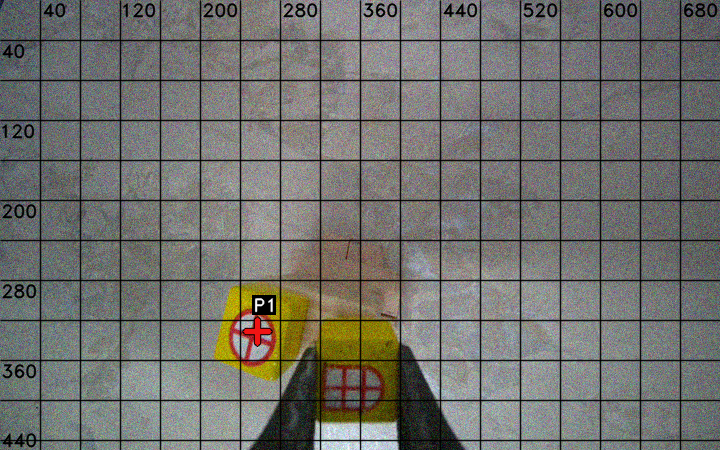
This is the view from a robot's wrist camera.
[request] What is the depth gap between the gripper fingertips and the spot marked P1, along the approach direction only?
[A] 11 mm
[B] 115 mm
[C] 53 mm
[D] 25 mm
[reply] [A] 11 mm
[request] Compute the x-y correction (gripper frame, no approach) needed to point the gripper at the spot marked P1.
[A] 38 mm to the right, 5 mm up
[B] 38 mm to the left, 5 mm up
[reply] [B] 38 mm to the left, 5 mm up
